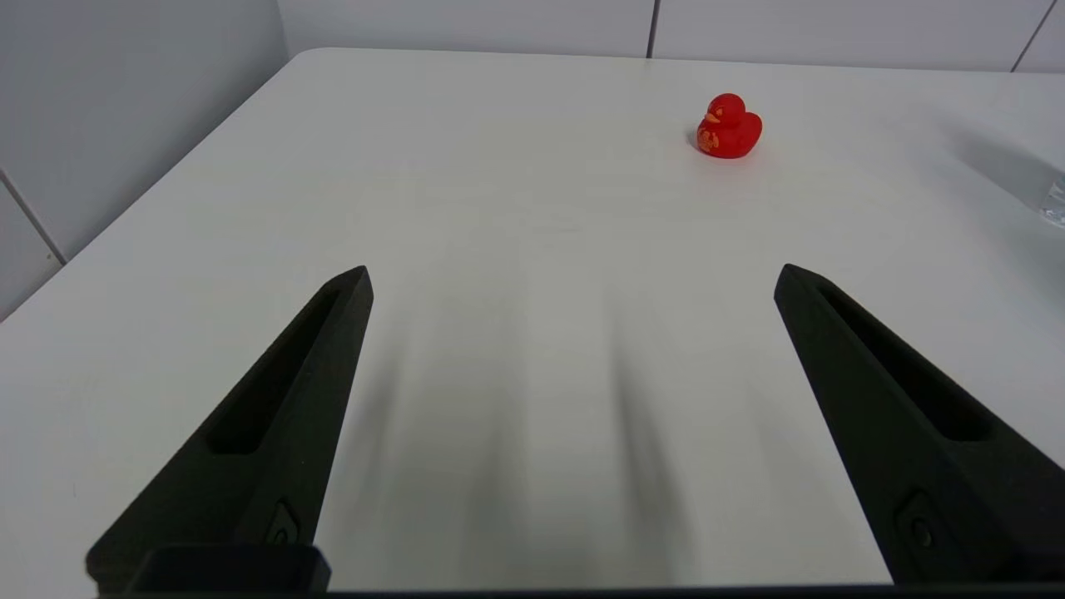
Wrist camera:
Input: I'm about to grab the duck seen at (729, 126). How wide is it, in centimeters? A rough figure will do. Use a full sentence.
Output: The span of the duck seen at (729, 126) from edge to edge is 4 cm.
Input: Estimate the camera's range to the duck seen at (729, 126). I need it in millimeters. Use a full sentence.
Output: The duck seen at (729, 126) appears at a camera distance of 390 mm.
